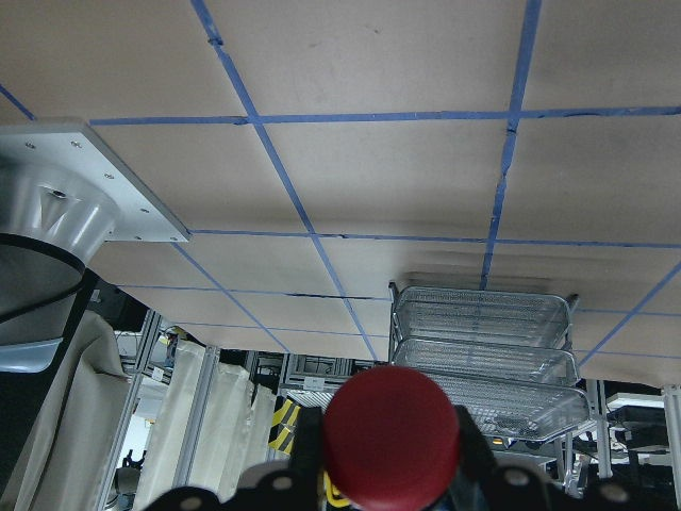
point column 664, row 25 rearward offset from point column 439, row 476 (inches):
8.1
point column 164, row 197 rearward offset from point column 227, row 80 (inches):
8.3
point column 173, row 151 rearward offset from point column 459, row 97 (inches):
5.1
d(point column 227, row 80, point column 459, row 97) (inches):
8.0
